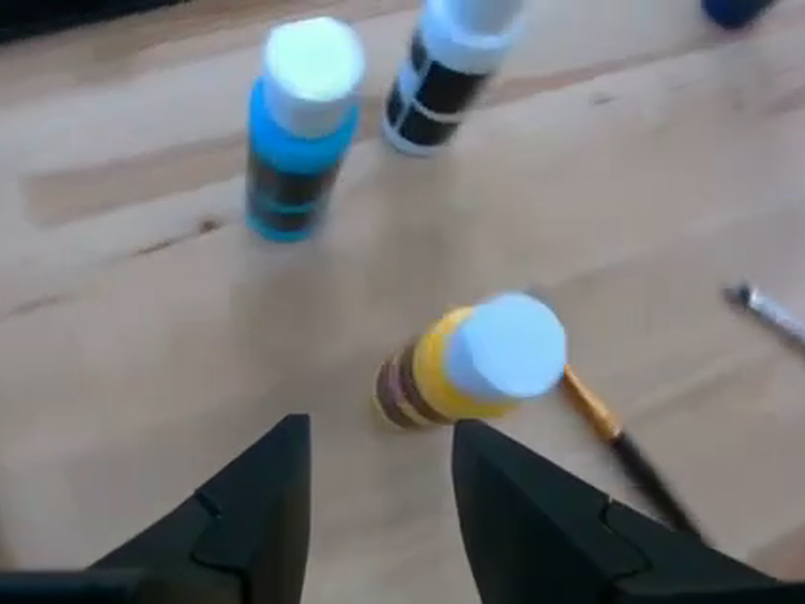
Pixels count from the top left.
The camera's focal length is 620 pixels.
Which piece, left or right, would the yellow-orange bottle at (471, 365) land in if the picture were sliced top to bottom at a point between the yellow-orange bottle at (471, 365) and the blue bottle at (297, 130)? Right.
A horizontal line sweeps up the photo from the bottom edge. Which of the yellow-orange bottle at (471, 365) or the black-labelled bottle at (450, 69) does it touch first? The yellow-orange bottle.
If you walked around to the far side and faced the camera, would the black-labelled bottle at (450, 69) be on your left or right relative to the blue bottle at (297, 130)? Left.
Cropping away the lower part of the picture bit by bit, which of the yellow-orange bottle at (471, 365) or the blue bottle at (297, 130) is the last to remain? The blue bottle.
